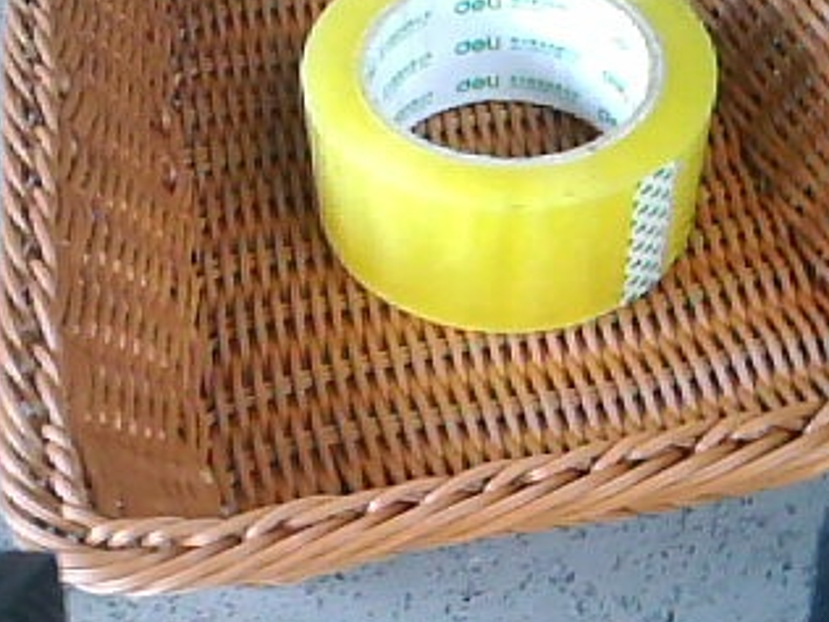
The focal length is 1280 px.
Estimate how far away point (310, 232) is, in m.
0.371
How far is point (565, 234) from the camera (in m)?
0.312
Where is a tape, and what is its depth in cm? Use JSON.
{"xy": [465, 240], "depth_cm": 31.5}
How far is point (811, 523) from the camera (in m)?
0.321
